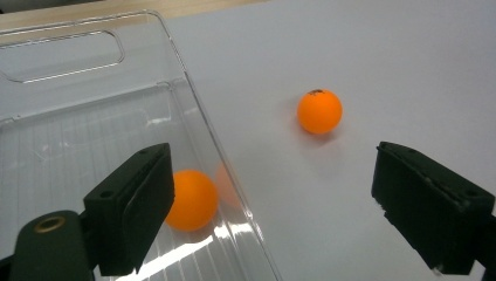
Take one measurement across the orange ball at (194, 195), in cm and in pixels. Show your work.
Physical size ≈ 3.9 cm
Edge pixels: (189, 230), (199, 172)
Size in pixels = √((199 - 189)² + (230 - 172)²) = 59 px
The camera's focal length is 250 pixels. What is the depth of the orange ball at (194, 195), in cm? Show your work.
Depth = focal length · physical size / size in pixels = 250 · 3.9 / 59 = 16.5 cm
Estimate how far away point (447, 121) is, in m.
0.27
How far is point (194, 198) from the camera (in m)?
0.16
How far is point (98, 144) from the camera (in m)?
0.22
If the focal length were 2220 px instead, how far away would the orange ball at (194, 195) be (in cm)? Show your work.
Depth = focal length · physical size / size in pixels = 2220 · 3.9 / 59 = 146.7 cm
